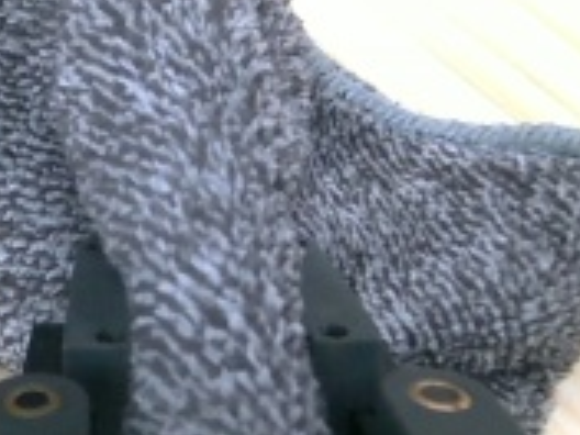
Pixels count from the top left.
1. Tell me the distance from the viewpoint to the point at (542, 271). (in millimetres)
108 mm
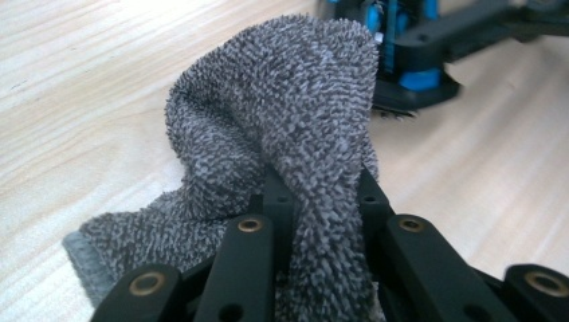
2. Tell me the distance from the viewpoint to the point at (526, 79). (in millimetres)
183 mm
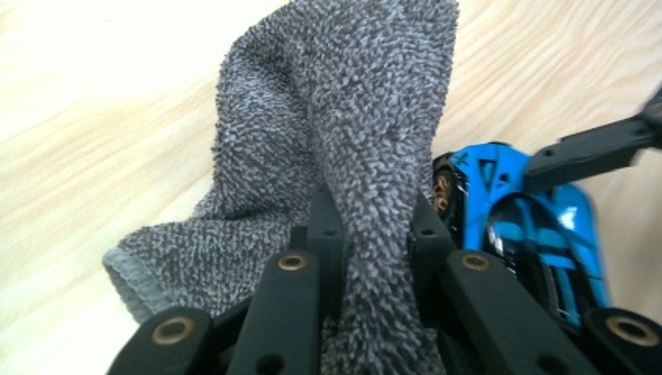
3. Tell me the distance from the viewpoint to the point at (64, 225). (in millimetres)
127 mm
